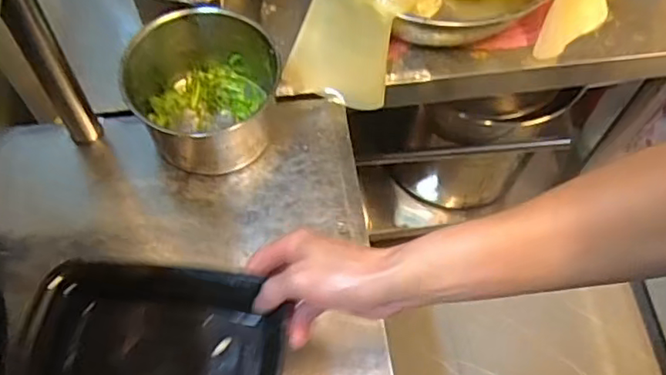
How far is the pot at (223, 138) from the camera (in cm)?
68.8
